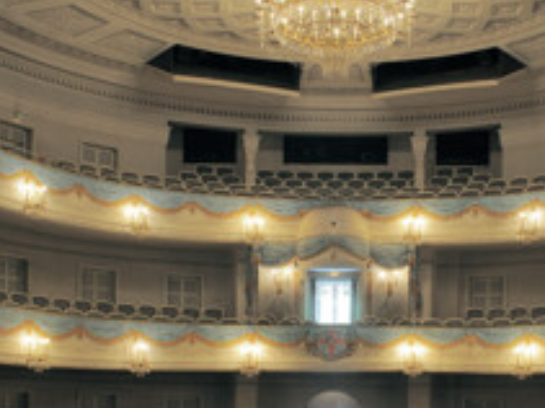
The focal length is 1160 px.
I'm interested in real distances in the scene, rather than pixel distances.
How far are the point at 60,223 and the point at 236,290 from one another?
6.28 meters

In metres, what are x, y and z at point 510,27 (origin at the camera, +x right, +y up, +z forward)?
(5.82, 4.33, 28.26)

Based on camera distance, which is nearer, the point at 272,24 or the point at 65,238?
the point at 272,24

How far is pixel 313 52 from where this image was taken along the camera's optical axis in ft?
72.4

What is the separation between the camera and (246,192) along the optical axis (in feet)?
109

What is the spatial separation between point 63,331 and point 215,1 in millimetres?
8804

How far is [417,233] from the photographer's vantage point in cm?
3211

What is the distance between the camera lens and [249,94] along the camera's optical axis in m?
34.0

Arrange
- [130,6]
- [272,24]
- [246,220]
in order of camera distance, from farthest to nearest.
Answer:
[246,220] > [130,6] > [272,24]

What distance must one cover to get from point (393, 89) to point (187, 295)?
8557mm

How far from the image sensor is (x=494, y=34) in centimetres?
2890

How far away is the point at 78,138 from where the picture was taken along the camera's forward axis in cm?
3231

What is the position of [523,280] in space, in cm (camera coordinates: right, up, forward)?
(724, -220, 3325)

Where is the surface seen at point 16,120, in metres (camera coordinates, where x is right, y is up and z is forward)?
(-6.56, 2.15, 30.30)

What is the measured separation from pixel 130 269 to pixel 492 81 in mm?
11601

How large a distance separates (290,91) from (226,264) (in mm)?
5530

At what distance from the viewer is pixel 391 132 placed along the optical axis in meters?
35.1

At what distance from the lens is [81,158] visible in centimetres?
3230

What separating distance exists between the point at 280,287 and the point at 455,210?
5452 mm

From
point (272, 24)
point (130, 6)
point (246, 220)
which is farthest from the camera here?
point (246, 220)

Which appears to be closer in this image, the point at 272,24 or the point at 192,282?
the point at 272,24

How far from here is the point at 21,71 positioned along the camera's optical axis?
30.5 metres

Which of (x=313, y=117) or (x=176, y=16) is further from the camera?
(x=313, y=117)
